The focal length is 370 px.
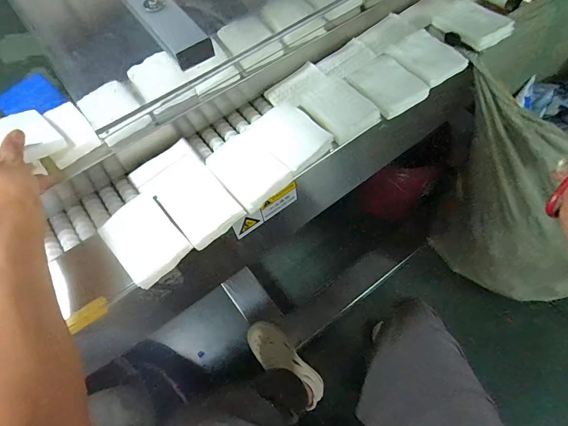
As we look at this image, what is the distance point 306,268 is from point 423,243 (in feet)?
1.364

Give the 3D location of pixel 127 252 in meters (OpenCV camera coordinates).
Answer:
(-0.182, 0.046, 0.427)

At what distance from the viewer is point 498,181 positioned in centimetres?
72.5

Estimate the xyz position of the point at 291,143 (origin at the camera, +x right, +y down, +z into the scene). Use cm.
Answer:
(1.0, -8.9, 47.5)

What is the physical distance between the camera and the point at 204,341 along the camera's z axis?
1.221 metres

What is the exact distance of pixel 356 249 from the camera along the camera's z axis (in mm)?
1266

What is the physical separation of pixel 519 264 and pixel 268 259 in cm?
77.1

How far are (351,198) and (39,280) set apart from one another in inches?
38.49

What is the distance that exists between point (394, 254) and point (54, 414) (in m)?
1.072

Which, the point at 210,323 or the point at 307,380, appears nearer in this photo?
the point at 307,380

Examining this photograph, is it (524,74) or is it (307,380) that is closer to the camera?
(524,74)

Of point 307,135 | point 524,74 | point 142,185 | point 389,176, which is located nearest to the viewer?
point 307,135

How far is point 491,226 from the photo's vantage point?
0.868 metres

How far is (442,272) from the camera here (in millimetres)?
1140

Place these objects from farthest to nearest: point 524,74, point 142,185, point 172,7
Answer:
point 524,74, point 142,185, point 172,7

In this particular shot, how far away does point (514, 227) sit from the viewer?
2.674 feet

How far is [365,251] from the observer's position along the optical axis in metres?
1.256

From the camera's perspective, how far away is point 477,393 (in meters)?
0.623

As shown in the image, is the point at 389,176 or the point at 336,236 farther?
the point at 336,236

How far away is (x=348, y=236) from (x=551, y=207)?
761 mm

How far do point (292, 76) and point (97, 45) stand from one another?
16.61 inches

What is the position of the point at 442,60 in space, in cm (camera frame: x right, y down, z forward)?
(22.5, -21.8, 52.5)

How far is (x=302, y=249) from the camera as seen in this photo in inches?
52.08
